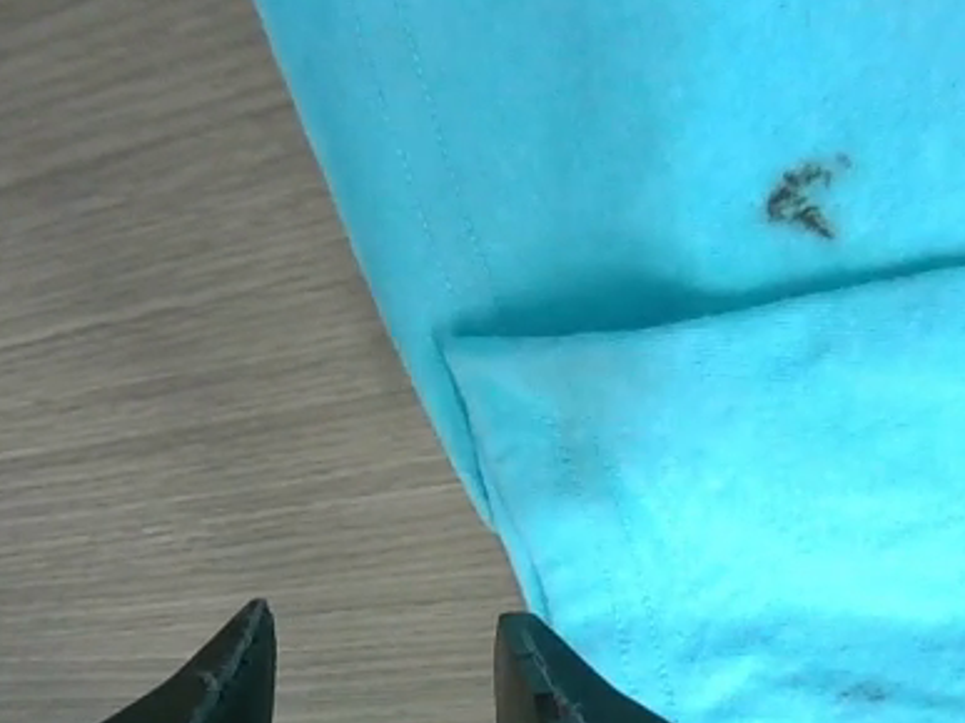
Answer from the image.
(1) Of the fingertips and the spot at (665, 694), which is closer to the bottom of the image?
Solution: the spot at (665, 694)
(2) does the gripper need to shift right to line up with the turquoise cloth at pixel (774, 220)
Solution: yes
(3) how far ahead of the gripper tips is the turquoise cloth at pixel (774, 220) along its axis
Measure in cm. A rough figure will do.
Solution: 4 centimeters
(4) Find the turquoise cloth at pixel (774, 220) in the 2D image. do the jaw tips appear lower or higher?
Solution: lower
